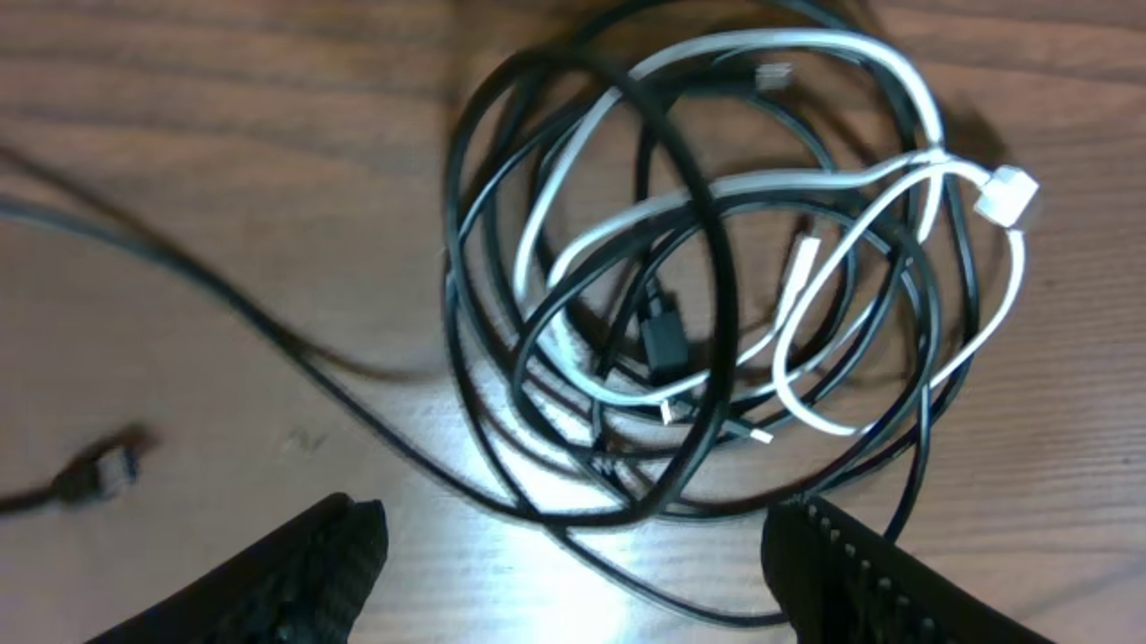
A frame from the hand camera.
Question: How much distance separates the camera from the white plug seen at (x=1009, y=190)? Use m. Number only.
Answer: 0.17

